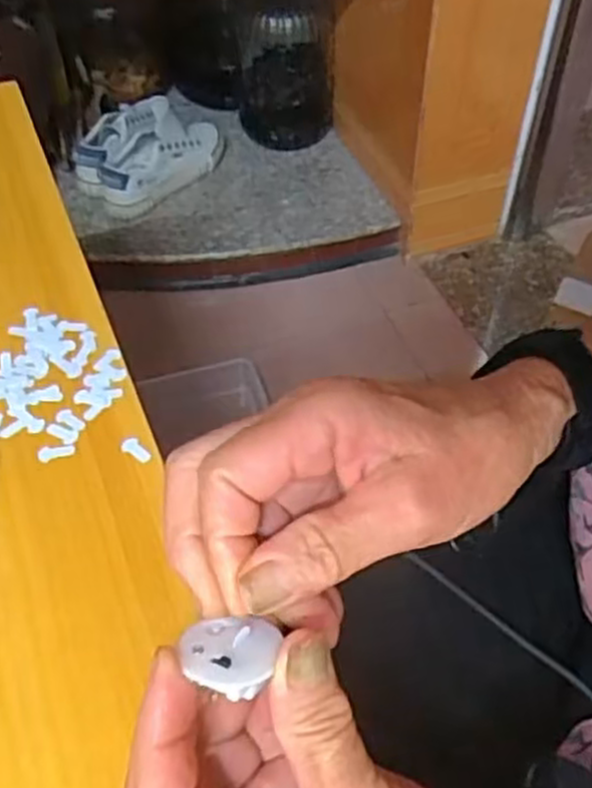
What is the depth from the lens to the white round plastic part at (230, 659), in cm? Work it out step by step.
Opposite edges: (176, 650), (281, 650)
Real size parallel to the image plane ≈ 3.2 cm
Size in the image = 281 - 176 = 105 px
Focal length ≈ 770 px
Distance from the camera = focal length × real size / size in the image = 770 × 3.2 / 105 = 23.5 cm
